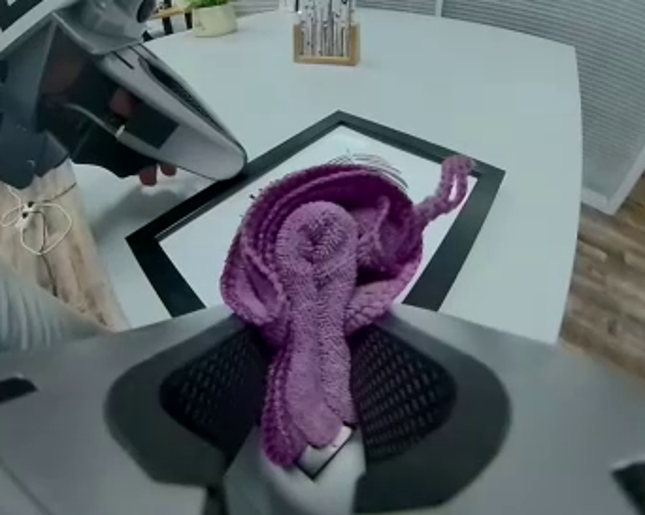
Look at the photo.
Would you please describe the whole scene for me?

A gripper in the foreground is holding a bunched purple cloth above a white table, where a black-bordered frame with a white interior lies flat. Another grey and black device, with fingers visible by it, is at the upper left. A potted plant and a small wooden-based holder sit towards the back, and a wood-look floor shows at the right.

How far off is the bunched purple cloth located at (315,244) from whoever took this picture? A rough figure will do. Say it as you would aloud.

ninety-eight millimetres

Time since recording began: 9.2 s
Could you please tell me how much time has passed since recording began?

9.2 s

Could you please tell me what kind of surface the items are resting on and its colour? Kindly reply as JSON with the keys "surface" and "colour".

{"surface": "table", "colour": "white"}

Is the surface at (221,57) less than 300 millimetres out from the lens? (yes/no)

no

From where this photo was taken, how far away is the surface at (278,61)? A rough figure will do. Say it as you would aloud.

three hundred seventy-four millimetres

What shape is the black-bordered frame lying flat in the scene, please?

Rectangular

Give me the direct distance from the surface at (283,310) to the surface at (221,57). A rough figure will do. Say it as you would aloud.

five hundred sixteen millimetres

